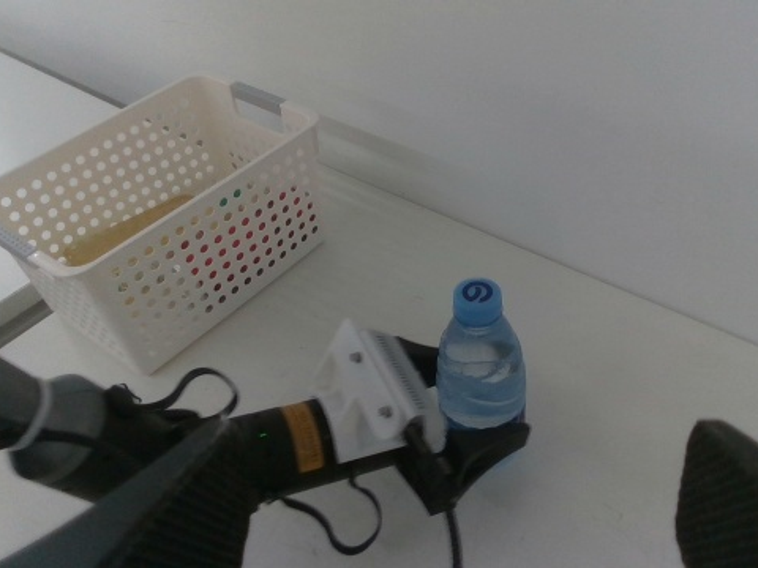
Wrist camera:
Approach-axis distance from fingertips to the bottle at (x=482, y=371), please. 0.316 m
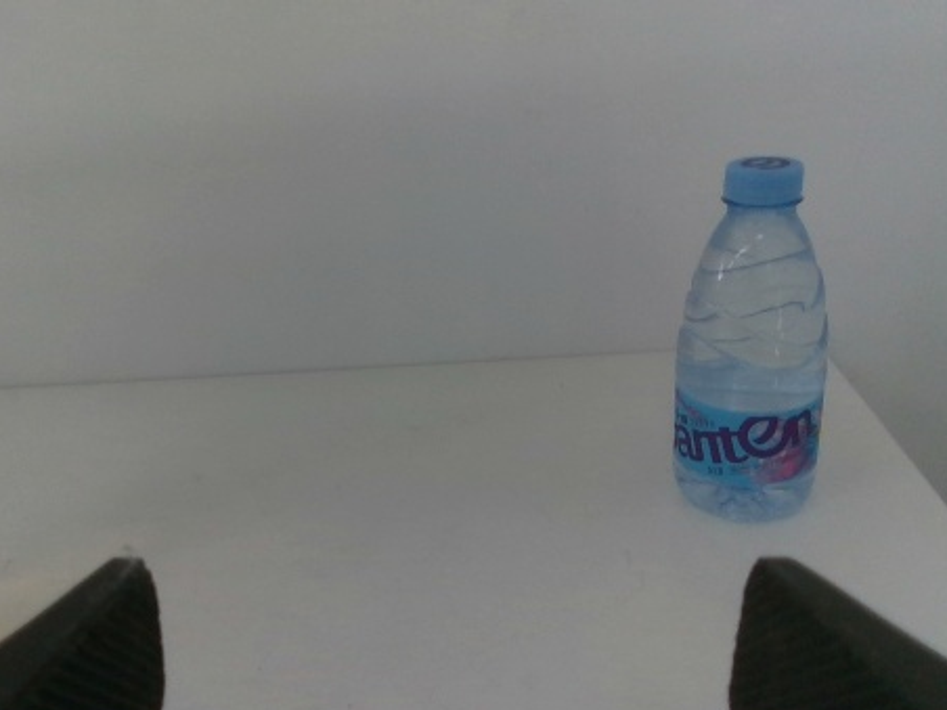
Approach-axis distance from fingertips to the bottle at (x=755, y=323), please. 0.300 m
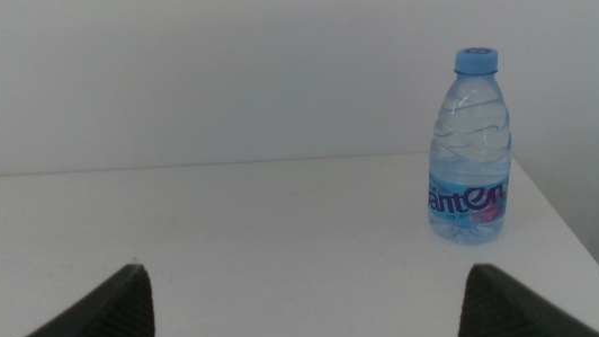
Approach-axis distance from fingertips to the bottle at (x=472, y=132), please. 0.301 m
